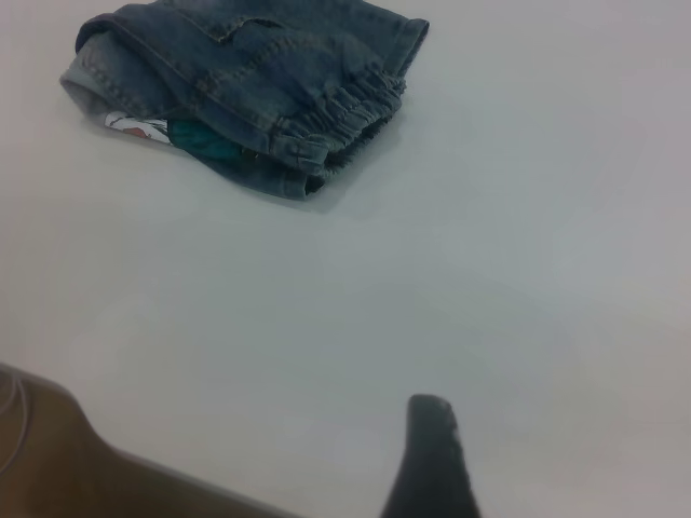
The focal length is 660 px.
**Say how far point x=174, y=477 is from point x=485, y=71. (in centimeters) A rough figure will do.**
around 43 centimeters

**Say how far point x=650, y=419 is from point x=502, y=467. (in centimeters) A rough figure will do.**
around 38 centimeters

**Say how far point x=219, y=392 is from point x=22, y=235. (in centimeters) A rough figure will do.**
around 20 centimeters

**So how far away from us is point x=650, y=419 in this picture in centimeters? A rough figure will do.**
around 43 centimeters

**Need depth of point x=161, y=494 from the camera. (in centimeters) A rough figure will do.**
around 39 centimeters

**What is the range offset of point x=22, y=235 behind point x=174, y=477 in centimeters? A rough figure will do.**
around 10 centimeters

